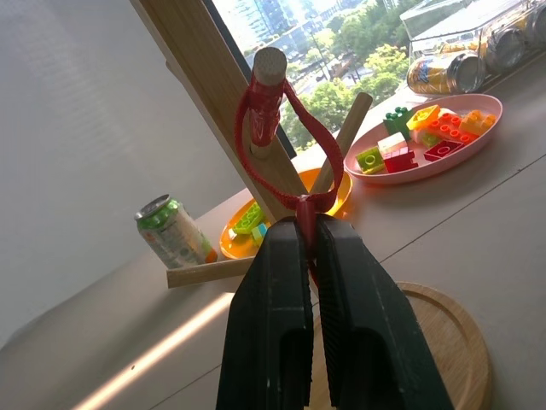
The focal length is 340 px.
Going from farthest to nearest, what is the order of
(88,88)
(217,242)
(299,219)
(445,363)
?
(88,88) > (217,242) > (445,363) > (299,219)

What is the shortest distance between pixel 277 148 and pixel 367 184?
0.974ft

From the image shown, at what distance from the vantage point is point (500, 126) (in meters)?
0.413

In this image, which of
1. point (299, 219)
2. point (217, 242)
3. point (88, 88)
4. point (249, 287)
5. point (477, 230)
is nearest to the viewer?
point (249, 287)

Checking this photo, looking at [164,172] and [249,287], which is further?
[164,172]

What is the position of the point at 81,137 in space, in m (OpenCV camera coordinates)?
(-0.417, -0.150, 0.728)

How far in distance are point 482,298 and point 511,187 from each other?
0.472 feet

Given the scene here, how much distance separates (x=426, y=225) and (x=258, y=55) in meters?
0.275

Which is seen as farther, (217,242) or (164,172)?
(164,172)

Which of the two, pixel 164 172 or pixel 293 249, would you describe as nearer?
pixel 293 249

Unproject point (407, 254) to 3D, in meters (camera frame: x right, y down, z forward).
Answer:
(0.122, 0.044, 0.303)

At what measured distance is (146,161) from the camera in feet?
2.566

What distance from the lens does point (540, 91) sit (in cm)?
43.5

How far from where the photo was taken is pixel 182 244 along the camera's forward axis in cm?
43.4

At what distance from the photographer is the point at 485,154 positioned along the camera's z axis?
0.379 m

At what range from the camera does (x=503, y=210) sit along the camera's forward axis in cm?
29.3

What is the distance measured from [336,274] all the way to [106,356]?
17.48 inches

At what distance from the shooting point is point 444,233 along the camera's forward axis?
0.304m

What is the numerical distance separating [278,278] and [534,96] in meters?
0.522

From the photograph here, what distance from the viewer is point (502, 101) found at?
0.461m

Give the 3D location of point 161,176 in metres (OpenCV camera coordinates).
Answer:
(-0.263, -0.070, 0.798)

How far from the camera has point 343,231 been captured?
8.4 cm

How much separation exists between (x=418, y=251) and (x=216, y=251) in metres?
0.293
